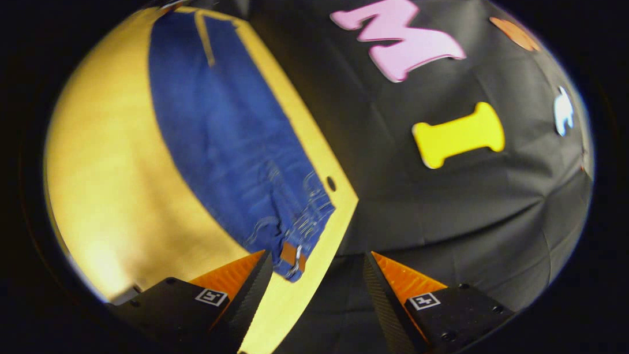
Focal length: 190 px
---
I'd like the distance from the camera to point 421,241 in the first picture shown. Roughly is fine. 59 centimetres
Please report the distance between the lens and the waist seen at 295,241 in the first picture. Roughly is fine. 34 centimetres
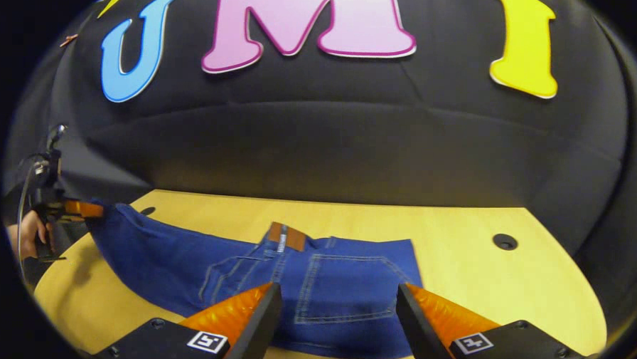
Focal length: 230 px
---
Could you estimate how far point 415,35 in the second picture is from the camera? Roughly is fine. 28 centimetres
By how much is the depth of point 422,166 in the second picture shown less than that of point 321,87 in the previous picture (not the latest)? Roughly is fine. 12 centimetres
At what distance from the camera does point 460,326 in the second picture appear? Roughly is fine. 7 centimetres
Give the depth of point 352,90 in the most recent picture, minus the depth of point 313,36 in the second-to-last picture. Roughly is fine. -9 centimetres
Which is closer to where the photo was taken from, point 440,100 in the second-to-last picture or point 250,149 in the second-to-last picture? point 250,149 in the second-to-last picture
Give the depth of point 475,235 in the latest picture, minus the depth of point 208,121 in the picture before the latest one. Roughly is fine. 10 centimetres
